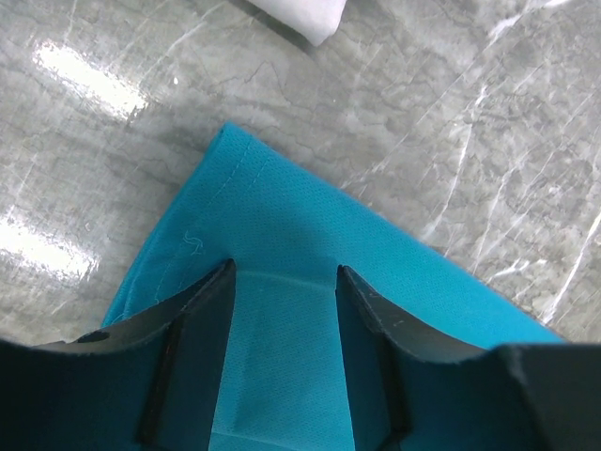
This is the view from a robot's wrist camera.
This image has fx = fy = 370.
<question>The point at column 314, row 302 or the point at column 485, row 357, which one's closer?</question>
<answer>The point at column 485, row 357 is closer to the camera.</answer>
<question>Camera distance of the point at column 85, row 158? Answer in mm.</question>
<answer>Looks like 126 mm.</answer>
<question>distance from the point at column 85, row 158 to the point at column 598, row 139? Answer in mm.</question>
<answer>Estimated: 272 mm.</answer>
